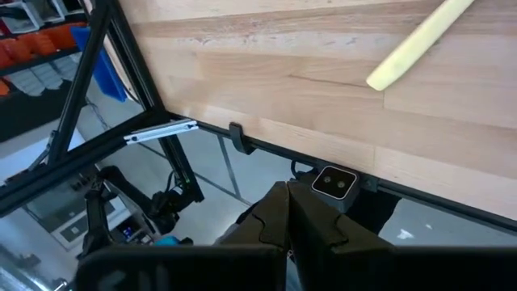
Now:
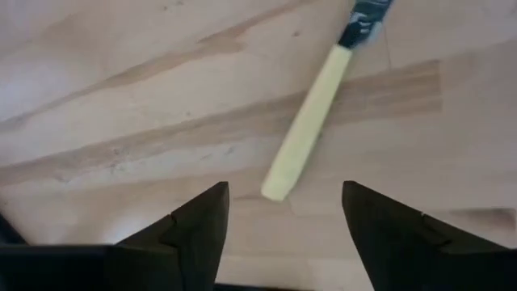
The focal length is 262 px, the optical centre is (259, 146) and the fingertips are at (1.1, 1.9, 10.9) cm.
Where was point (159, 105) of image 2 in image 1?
out of view
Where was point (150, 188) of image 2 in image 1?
[271, 61]
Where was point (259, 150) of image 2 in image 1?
[377, 46]
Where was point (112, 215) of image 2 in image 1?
[232, 78]
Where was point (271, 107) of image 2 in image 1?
[403, 9]
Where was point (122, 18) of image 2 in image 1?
out of view
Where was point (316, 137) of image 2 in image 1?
[432, 43]
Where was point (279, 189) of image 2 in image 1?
[383, 80]
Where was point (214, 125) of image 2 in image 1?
[348, 16]
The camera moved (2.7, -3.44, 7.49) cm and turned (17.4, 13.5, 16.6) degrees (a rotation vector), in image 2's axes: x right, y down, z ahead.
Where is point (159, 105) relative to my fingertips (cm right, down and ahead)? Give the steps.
Same point in image 1: out of view, so can't triangulate
Estimated depth ~ 19.4 cm
Right of the camera = (x - centre x) * depth / focal length = (159 - 259) * 19.4 / 262 = -7.4 cm
Down from the camera = (y - centre y) * depth / focal length = (105 - 146) * 19.4 / 262 = -3.0 cm
Offset = (right, down, depth) - fingertips = (-7.4, -3.0, 19.4) - (1.1, 1.9, 10.9) = (-8.5, -4.9, 8.5) cm
If I closed now, would that point be between the fingertips? no
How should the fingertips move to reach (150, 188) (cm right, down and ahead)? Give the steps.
Same point in image 1: (271, 61)
Lens distortion: small
Without the rotation = (271, 61) rotated by (-17.4, -13.5, -16.6) degrees = (197, 151)
Disparity in x = 197 - 150 = 47 px
Pixels from centre = 197 - 259 = -62 px
Depth = (focal length * move right - pixels from centre * move ahead) / disparity = (262 * 2.7 - (-62) * 7.49) / 47 = (707.4 - (-464.38)) / 47 = 1171.78 / 47 = 24.9 cm
Right of the camera = (x - centre x) * depth / focal length = (150 - 259) * 24.9 / 262 = -10.4 cm
Down from the camera = (y - centre y) * depth / focal length = (188 - 146) * 24.9 / 262 = 4.0 cm
Offset = (right, down, depth) - fingertips = (-10.4, 4.0, 24.9) - (1.1, 1.9, 10.9) = (-11.5, 2.1, 14.0) cm
If I closed now, would that point be between the fingertips? no
